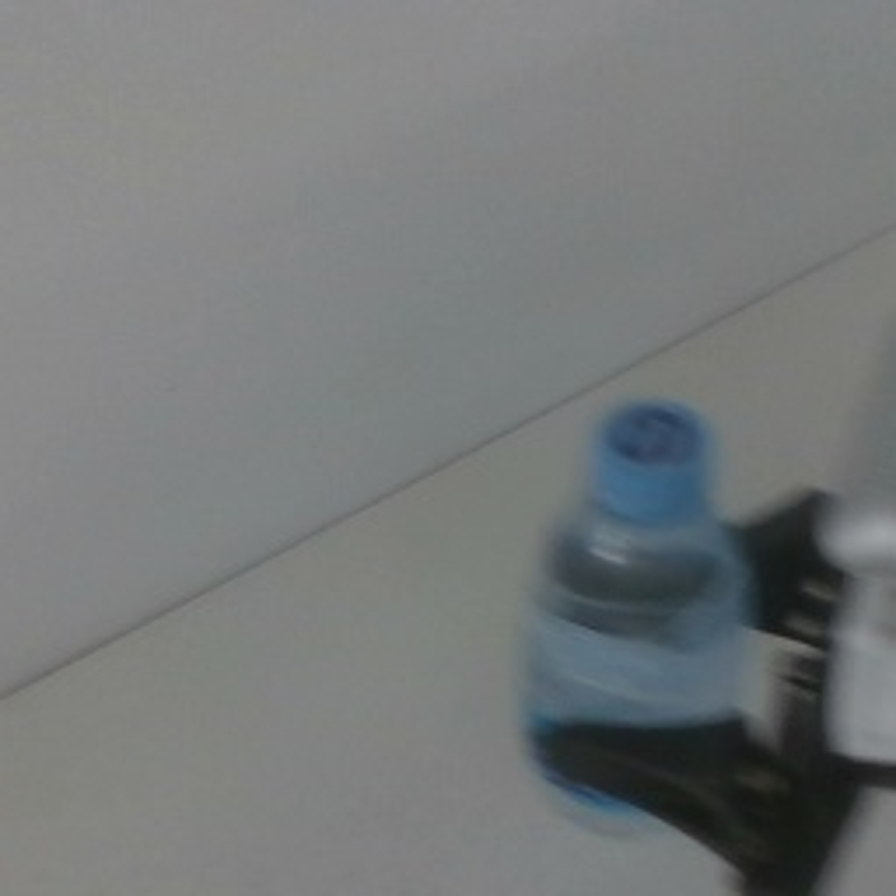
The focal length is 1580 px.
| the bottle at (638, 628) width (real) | 5.6 cm |
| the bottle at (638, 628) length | 8.6 cm |
